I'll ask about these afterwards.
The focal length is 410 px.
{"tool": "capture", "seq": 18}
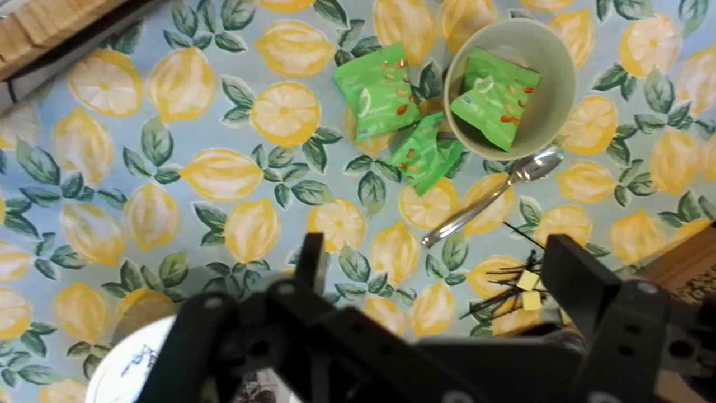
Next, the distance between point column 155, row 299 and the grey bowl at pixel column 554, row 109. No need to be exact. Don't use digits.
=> Five hundred forty-nine millimetres
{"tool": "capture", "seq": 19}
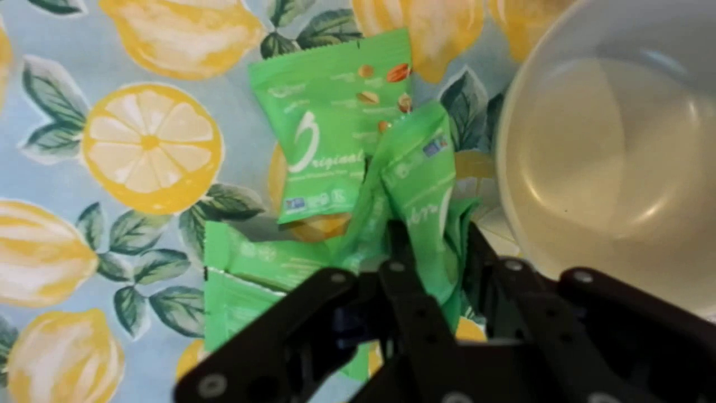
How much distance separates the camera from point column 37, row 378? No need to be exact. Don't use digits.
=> Two hundred sixty-four millimetres
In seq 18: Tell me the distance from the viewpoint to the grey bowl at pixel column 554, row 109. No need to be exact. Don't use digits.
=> Four hundred sixty-seven millimetres
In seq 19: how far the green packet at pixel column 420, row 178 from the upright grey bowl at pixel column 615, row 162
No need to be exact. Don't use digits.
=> One hundred thirty-eight millimetres
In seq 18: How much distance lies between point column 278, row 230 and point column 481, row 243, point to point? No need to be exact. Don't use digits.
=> Two hundred seventy-three millimetres
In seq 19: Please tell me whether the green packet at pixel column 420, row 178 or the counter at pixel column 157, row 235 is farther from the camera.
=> The counter
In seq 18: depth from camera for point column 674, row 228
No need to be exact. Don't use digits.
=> Five hundred sixty-nine millimetres
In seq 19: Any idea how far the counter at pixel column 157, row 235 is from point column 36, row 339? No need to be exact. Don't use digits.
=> One hundred seven millimetres
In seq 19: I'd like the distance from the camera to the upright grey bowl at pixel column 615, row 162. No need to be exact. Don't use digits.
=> Two hundred thirty-one millimetres
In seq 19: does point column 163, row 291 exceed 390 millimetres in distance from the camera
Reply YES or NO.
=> NO
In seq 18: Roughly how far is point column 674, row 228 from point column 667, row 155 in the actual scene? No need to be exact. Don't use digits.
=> One hundred eight millimetres
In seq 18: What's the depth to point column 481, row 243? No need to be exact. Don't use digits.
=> Five hundred fifty-seven millimetres
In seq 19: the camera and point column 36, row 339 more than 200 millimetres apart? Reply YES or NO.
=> YES
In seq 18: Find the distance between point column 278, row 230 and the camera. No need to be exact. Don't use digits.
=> Five hundred twenty-nine millimetres
